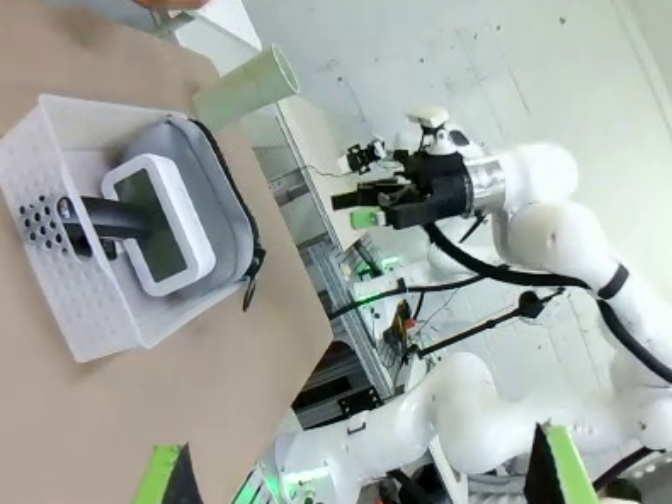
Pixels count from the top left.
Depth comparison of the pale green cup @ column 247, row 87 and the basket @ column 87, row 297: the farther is the pale green cup.
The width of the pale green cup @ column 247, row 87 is 7.4cm.
